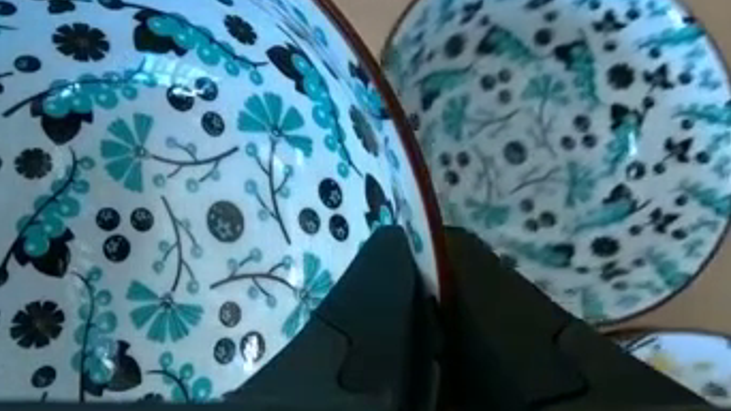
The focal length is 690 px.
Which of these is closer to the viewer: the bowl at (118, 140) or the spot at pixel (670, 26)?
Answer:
the bowl at (118, 140)
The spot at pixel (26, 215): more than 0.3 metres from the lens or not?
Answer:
nope
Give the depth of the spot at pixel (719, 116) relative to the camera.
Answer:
22.3 centimetres
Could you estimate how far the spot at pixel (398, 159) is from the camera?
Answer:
9.0 centimetres
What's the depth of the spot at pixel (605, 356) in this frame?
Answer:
6.8 centimetres
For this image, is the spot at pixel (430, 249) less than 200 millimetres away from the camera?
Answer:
yep
